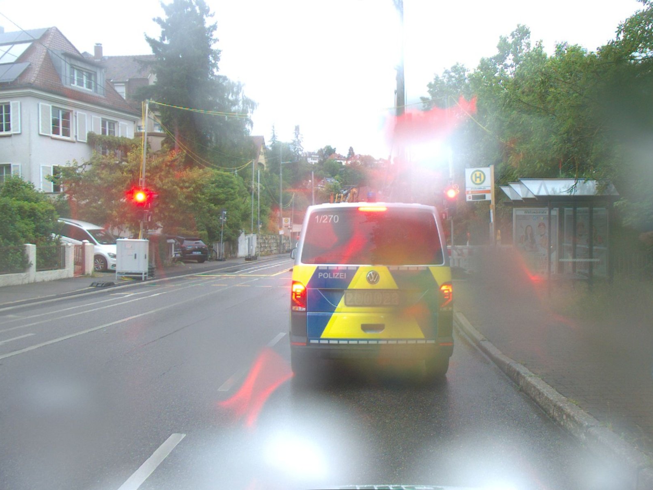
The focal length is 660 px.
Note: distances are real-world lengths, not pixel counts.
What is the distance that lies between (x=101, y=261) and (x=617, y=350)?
877 inches

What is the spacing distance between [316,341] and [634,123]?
9.92m

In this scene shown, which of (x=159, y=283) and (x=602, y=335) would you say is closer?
(x=602, y=335)

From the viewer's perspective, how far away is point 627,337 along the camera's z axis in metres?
9.74

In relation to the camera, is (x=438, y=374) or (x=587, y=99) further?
(x=587, y=99)

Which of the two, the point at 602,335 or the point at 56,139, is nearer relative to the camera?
the point at 602,335

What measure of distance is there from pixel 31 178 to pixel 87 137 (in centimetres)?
477

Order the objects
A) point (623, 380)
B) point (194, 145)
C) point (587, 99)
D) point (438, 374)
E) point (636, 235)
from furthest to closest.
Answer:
point (194, 145) → point (636, 235) → point (587, 99) → point (438, 374) → point (623, 380)

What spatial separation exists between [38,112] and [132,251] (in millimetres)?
15867

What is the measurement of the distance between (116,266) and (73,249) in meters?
4.44

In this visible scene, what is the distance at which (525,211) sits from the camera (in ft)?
61.7

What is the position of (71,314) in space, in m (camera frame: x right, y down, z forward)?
(-5.07, 1.32, 13.37)

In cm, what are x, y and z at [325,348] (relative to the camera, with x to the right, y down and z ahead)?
(-1, 104, 695)

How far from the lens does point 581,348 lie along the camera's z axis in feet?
28.8

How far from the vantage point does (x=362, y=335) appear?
6.97 meters

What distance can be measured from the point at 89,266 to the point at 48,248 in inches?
105

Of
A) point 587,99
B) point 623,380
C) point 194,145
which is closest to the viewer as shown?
point 623,380

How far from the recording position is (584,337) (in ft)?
31.9

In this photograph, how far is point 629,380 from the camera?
654 cm

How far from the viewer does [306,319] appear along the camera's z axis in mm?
7027

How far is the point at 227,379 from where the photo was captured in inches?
292

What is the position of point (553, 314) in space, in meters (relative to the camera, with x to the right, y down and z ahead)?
(4.38, 1.29, 12.56)

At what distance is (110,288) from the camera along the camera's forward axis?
19.7 meters
